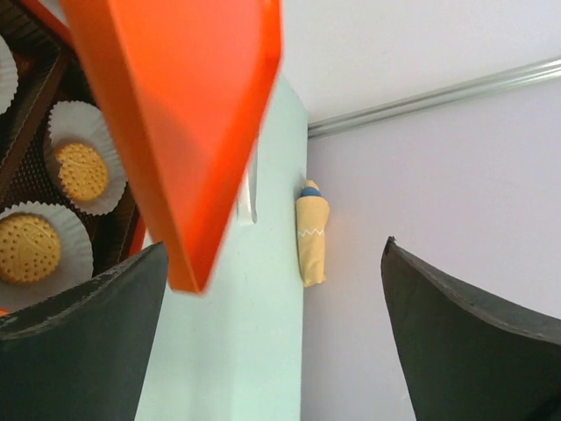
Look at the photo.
If a divider is placed between the lid and the golden round cookie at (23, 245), on which side of it in the image does the lid end up, left or right?
Answer: Right
If the golden round cookie and the lid were packed in a box in reverse order from how the photo shows them, which side would the golden round cookie be on, left or right?
Answer: Right
If your eyes travel up the frame, which of the lid or the golden round cookie is the final one they meet?
Answer: The lid
